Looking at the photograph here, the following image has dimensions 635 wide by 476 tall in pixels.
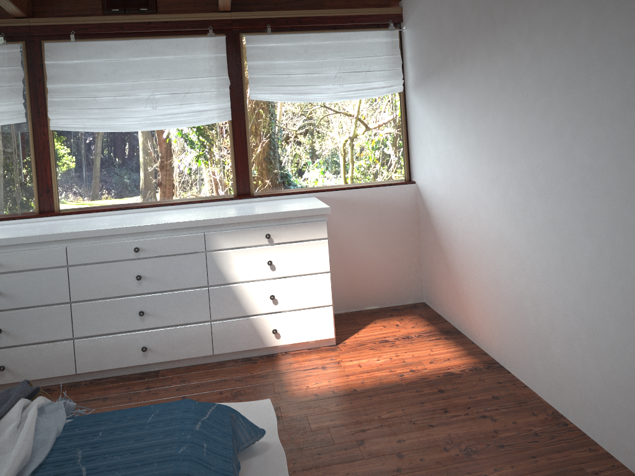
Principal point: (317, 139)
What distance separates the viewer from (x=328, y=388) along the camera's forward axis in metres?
2.86

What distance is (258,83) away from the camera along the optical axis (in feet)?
12.8

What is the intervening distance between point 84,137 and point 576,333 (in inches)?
127

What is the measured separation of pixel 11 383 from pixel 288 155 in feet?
7.25

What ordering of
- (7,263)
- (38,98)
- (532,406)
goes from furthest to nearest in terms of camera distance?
(38,98) > (7,263) > (532,406)

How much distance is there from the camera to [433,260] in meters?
3.88

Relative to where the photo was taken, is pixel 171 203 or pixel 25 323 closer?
pixel 25 323

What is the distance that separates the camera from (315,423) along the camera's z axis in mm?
2528

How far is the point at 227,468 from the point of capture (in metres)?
1.88

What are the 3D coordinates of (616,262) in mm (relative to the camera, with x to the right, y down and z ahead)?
(1132, 464, 2047)

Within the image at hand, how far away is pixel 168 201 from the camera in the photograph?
3.90 m

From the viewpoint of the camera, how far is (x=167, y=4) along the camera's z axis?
155 inches

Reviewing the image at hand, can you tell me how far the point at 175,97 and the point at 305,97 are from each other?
36.4 inches

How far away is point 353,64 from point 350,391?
225 centimetres

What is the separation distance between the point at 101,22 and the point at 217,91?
3.01 feet

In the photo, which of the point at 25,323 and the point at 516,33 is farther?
the point at 25,323

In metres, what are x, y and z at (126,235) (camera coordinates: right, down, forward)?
(-1.12, 0.56, 3.18)

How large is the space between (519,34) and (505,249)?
1.12 metres

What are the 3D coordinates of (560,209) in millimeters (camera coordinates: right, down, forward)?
(1062, 303, 2361)

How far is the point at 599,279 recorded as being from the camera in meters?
2.15

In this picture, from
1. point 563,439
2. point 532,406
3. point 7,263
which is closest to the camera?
point 563,439

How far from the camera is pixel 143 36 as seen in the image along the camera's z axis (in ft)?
12.6

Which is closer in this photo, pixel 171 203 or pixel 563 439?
pixel 563 439
